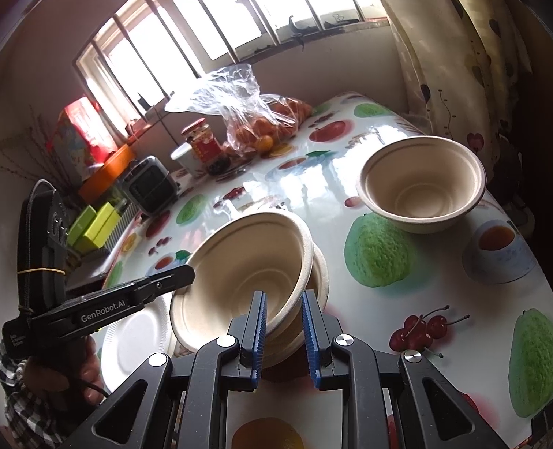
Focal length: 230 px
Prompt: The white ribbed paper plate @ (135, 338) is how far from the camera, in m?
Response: 0.248 meters

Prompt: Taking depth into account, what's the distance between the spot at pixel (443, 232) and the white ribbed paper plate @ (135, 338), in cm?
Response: 40.5 centimeters

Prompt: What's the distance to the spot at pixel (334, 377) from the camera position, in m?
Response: 0.061 meters

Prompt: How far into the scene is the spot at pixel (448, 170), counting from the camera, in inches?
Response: 7.3 inches

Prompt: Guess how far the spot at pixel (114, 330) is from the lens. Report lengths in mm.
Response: 261 millimeters

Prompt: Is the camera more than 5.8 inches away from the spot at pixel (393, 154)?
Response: Yes

